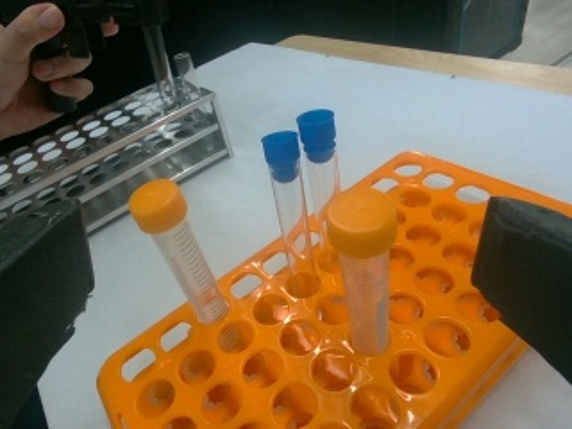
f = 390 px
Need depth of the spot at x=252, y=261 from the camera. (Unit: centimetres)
Estimated at 22.4 centimetres.
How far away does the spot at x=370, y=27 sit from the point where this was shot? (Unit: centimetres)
It's roughly 141.9 centimetres from the lens.
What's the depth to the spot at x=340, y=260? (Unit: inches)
The depth is 5.1 inches.
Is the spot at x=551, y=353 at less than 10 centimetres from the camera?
Yes.
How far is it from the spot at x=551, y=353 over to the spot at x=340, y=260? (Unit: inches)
About 2.5 inches, straight-line.
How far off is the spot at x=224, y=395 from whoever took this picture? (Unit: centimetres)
Roughly 17.1 centimetres.
